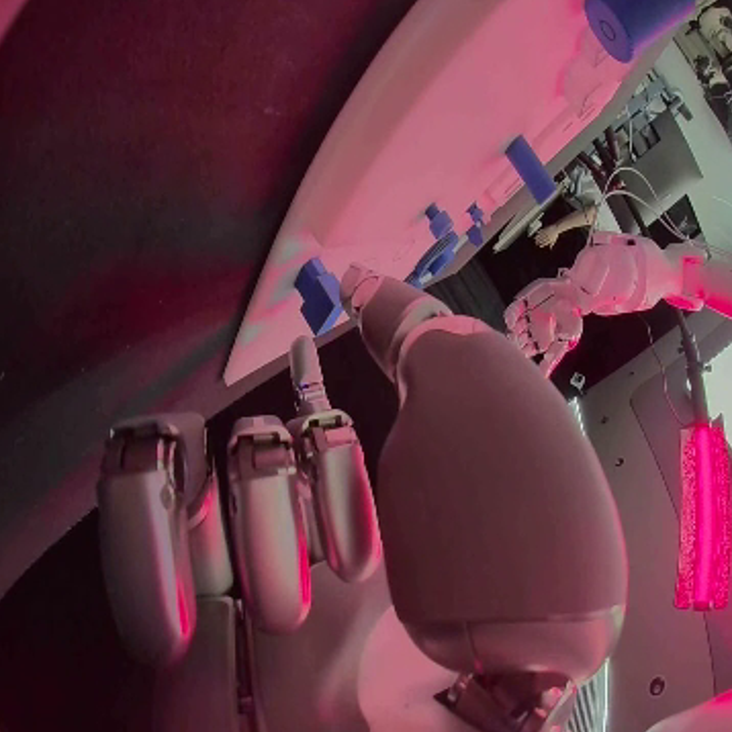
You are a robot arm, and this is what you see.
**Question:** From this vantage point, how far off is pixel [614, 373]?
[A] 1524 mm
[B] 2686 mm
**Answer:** B

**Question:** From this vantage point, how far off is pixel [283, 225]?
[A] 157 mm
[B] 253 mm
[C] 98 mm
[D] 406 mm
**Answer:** C

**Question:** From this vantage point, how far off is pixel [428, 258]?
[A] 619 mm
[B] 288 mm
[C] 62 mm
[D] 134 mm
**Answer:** B

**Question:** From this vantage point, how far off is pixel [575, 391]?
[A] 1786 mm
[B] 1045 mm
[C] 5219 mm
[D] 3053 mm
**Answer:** D

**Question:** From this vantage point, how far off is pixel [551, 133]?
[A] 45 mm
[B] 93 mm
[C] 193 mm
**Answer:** C

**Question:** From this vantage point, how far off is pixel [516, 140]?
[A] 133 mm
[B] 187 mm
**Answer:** A

